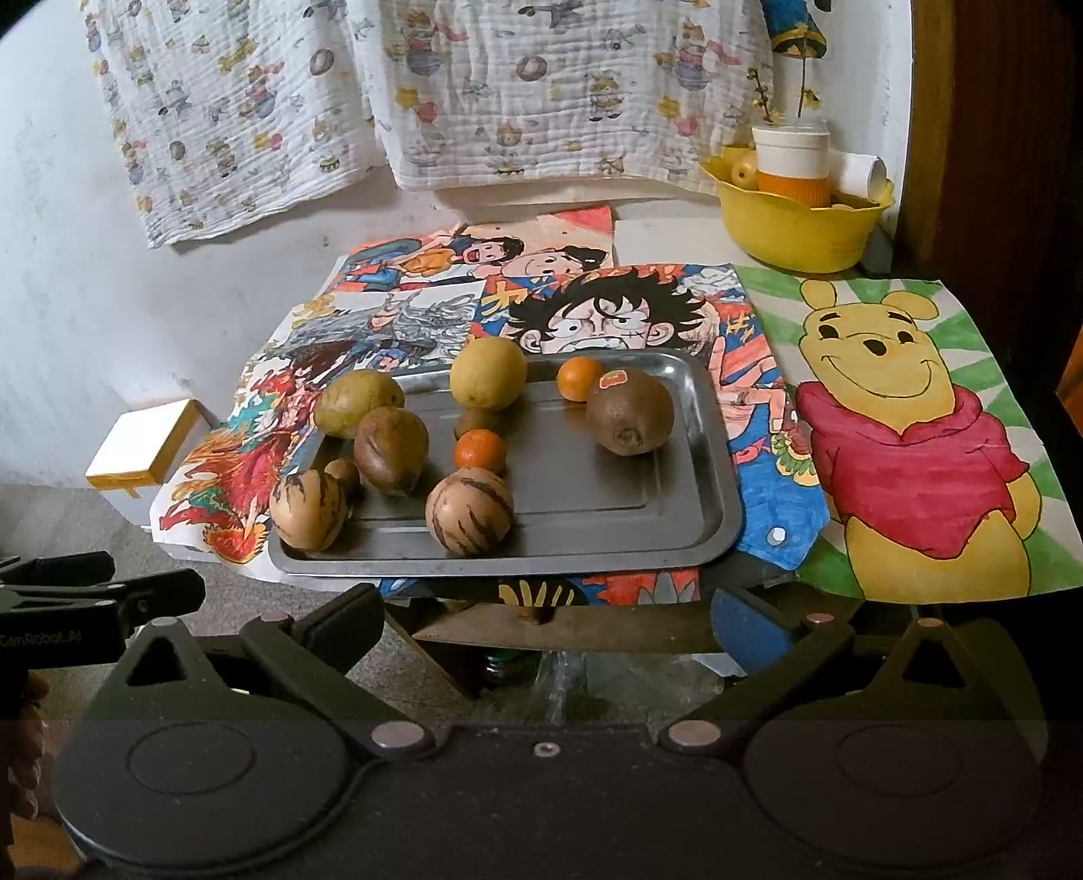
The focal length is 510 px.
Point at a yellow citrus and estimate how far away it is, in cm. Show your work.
Location: (488, 373)
Opposite edges: (451, 367), (526, 379)
Span in the image = √((526 − 451)² + (379 − 367)²) = 76 px
Actual span ≈ 5.6 cm
Distance from the camera = focal length × actual span ÷ span in the image = 510 × 5.6 ÷ 76 = 37.6 cm
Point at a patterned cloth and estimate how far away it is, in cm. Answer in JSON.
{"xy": [434, 89], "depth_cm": 44.9}
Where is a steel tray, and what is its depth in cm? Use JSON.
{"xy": [650, 535], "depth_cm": 28.5}
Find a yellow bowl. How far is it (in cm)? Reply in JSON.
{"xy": [792, 221], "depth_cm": 39.4}
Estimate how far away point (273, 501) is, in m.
0.291
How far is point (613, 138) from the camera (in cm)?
50.2
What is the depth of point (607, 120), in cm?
48.6
